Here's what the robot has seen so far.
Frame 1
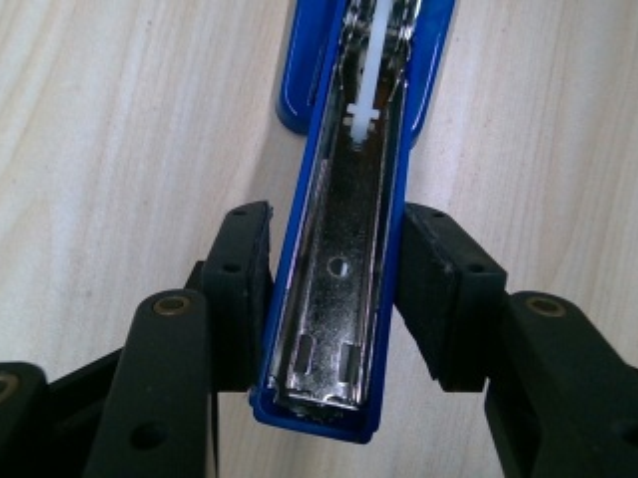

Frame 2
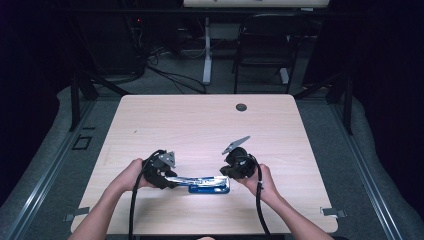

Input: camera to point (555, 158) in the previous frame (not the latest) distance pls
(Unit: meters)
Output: Approx. 0.156 m.
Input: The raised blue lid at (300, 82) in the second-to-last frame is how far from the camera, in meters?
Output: Approx. 0.141 m.
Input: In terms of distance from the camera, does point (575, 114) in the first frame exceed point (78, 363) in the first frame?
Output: Yes.
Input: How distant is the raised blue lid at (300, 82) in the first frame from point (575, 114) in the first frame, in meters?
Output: Approx. 0.101 m.
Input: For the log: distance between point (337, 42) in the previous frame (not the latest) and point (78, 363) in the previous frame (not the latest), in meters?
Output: Approx. 0.121 m.
